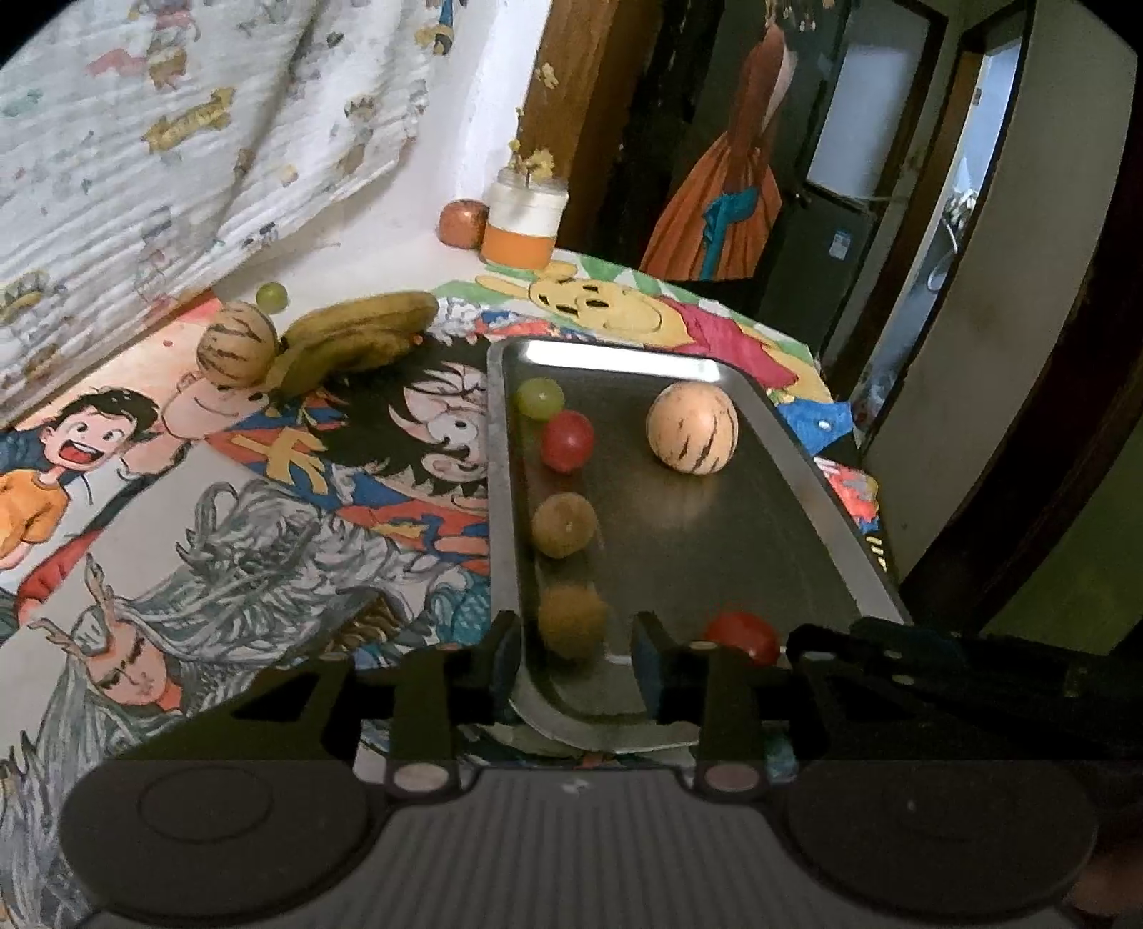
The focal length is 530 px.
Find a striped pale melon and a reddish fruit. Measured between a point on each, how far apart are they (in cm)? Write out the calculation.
Striped pale melon: pixel (692, 421), depth ~ 28.2 cm
Reddish fruit: pixel (569, 436), depth ~ 27.5 cm
Gap across the image ~ 6.7 cm
Depth gap = 28.2 - 27.5 = 0.7 cm
Total distance = sqrt(gap across the image**2 + depth gap**2) = sqrt(6.7**2 + 0.7**2) = 6.7 cm
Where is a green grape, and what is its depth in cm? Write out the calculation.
Location: (537, 398)
Edges: (516, 399), (563, 399)
Size in pixels = 563 - 516 = 47 px
Actual size ~ 2.8 cm
Distance from the camera = focal length * actual size / size in pixels = 530 * 2.8 / 47 = 31.6 cm
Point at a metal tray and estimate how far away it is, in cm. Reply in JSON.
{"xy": [759, 537], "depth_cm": 27.6}
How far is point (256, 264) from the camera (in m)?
0.35
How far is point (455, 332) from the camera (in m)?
0.39
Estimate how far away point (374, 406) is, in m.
0.29
